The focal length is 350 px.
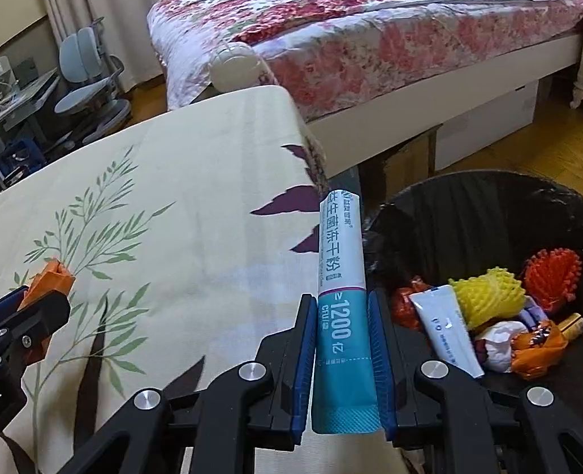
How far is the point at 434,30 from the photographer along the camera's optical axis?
70.9 cm

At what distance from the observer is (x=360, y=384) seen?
95 millimetres

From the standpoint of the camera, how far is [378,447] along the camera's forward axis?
0.422 feet

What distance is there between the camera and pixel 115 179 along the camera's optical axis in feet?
1.038

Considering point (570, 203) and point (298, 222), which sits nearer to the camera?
point (298, 222)

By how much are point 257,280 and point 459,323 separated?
174 millimetres

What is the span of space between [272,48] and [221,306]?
22.63 inches

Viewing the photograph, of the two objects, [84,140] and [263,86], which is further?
[84,140]

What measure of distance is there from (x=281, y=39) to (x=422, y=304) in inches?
22.74

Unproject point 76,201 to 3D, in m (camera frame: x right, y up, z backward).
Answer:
(-0.224, 0.032, -0.308)

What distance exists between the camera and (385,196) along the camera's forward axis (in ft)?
3.485

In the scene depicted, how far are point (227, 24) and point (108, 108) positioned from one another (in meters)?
2.075

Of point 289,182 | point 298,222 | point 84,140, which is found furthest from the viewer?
point 84,140

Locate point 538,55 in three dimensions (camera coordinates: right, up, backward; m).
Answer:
(0.925, 0.701, -0.947)

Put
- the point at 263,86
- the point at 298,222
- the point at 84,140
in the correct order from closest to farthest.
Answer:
the point at 298,222, the point at 263,86, the point at 84,140

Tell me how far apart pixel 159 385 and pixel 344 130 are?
738 millimetres

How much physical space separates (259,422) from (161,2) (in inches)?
84.78

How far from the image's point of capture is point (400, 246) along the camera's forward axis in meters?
0.311

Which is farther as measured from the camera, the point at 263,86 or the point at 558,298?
the point at 263,86

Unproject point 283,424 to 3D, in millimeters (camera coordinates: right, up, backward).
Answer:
(-3, -40, -66)

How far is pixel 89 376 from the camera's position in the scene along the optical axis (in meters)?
0.171

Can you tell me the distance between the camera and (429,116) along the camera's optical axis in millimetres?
900

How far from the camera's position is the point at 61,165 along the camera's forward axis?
15.52 inches
